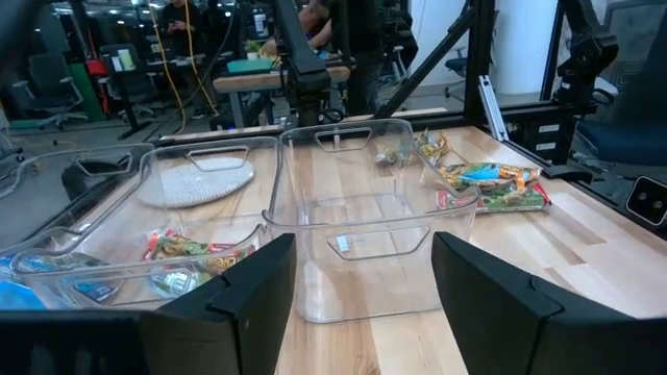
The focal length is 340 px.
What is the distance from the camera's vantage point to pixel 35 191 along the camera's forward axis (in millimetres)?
637

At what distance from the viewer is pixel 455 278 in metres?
0.088

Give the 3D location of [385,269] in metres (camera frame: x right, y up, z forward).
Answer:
(0.038, -0.061, 0.263)

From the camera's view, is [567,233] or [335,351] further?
[567,233]

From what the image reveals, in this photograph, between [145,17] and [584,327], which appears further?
[145,17]

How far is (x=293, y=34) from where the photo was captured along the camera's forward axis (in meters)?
0.666

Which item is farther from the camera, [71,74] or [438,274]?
[71,74]

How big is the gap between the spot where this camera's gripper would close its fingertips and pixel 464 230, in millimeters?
164

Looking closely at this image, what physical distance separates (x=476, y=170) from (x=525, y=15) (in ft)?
11.720

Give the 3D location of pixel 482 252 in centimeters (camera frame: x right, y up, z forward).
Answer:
(3.8, -1.6, 8.8)

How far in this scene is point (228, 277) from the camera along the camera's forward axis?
0.241 ft

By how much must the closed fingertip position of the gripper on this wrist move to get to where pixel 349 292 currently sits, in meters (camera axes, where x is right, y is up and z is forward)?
(0.001, -0.063, 0.165)

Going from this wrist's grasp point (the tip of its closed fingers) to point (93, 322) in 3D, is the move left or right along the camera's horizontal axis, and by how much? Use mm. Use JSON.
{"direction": "left", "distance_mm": 35}

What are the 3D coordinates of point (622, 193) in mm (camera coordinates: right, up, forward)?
(370, -3, 431)

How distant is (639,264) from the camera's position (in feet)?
1.066

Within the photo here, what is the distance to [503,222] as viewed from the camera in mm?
408

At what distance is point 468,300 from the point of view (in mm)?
83

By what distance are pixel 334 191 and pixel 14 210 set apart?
1.885 feet

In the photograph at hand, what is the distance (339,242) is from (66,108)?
15.999 feet

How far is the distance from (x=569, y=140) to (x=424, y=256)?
0.733 m

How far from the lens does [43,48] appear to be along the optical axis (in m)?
3.581

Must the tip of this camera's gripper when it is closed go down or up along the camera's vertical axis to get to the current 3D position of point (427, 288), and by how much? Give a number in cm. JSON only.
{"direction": "down", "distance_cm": 6.2}

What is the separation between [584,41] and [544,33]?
120.59 inches

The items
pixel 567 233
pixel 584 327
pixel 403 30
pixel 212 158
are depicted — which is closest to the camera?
pixel 584 327

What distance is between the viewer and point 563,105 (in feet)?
2.505

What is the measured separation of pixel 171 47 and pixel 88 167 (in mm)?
3322

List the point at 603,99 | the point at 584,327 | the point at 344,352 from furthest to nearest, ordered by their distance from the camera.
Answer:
the point at 603,99, the point at 344,352, the point at 584,327
